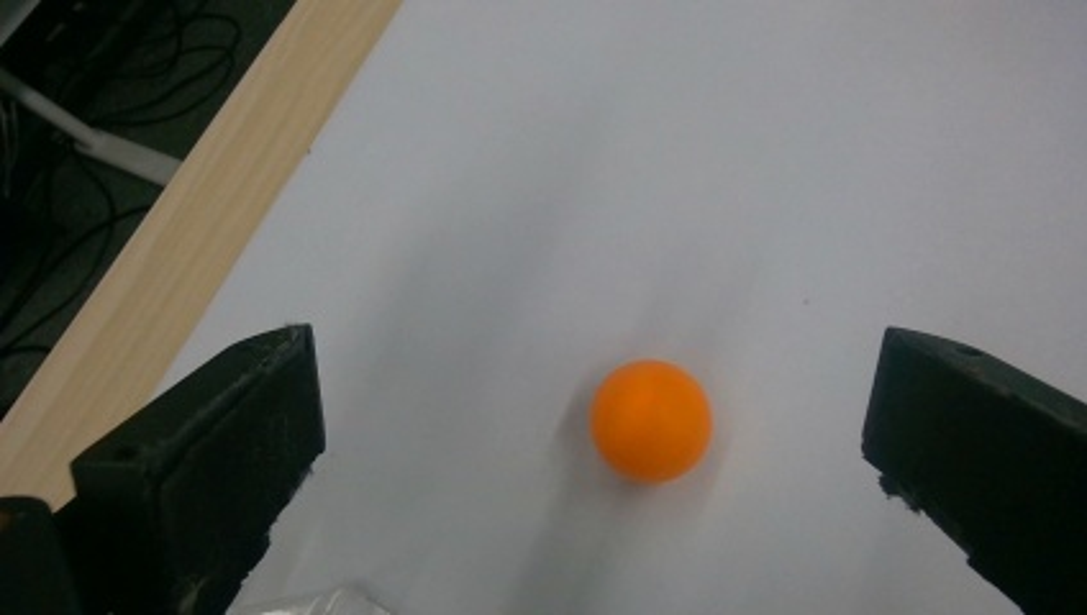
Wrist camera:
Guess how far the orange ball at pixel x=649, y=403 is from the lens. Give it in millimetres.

The orange ball at pixel x=649, y=403 sits about 177 mm away.

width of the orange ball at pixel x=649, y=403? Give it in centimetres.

I'd say 3.9 cm.

